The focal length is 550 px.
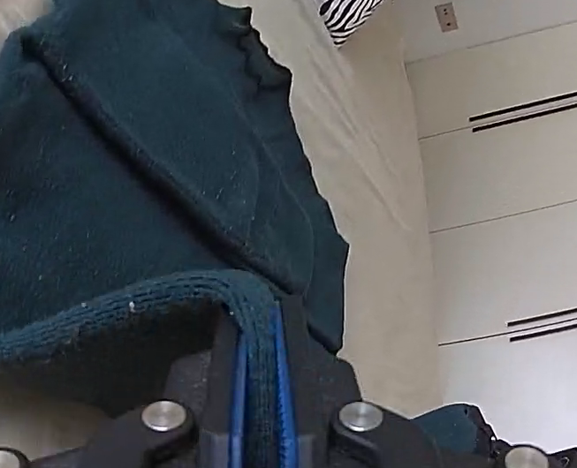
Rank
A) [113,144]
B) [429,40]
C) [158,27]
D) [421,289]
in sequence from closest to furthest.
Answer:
1. [113,144]
2. [158,27]
3. [421,289]
4. [429,40]

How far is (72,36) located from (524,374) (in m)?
2.06

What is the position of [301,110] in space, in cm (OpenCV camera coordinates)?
(1.7, -15.4, 66.9)

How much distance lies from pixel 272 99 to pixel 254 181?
127mm

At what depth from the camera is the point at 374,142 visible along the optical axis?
1.03m

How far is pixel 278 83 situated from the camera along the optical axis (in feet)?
1.80

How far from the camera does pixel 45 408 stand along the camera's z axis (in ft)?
0.74

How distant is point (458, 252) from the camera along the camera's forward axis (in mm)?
2229

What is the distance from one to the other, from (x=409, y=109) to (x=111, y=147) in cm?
140.9

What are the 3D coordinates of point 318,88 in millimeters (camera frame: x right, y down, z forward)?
(44, -207, 758)

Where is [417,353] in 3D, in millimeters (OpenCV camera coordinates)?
(269, 254, 1098)

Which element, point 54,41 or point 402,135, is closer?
point 54,41

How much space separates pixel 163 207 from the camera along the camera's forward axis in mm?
348

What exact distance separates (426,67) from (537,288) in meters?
1.28

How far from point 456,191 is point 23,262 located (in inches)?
90.11

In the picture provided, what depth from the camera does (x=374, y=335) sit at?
2.631 feet

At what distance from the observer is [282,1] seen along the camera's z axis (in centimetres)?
69.0

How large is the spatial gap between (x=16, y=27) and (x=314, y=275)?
39.6 cm

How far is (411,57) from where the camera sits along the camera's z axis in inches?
105.63

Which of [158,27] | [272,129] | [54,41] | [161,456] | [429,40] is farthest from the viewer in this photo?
[429,40]

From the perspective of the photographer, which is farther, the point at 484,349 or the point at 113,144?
the point at 484,349

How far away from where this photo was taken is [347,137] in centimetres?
85.2

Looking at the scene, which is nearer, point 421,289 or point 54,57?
point 54,57
